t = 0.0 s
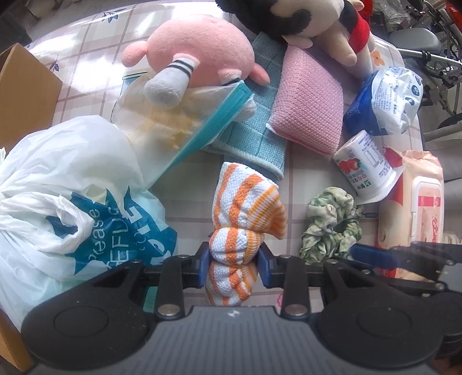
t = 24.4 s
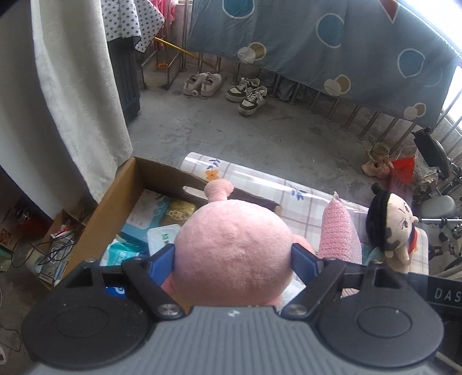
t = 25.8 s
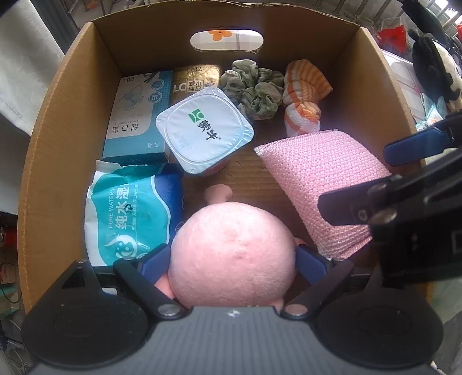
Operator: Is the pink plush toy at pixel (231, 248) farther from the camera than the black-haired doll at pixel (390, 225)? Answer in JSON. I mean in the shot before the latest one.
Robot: {"result": false}
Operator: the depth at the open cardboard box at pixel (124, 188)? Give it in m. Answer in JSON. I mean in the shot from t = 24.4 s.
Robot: {"result_m": 0.374}
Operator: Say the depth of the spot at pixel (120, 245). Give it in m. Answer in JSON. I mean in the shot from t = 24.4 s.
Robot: {"result_m": 0.355}
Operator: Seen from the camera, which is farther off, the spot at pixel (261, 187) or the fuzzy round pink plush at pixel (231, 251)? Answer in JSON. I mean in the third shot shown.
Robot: {"result": "spot at pixel (261, 187)"}
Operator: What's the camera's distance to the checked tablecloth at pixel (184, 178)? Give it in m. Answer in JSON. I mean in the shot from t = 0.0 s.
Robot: {"result_m": 0.218}
